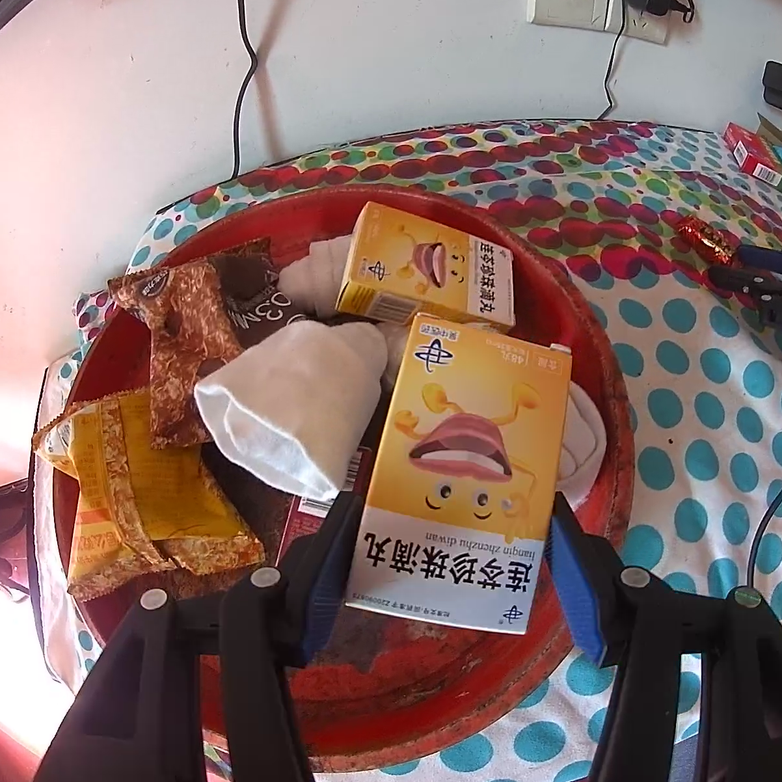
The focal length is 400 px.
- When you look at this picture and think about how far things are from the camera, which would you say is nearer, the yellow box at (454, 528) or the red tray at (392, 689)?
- The yellow box is closest.
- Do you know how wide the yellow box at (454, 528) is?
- About 5.0 cm.
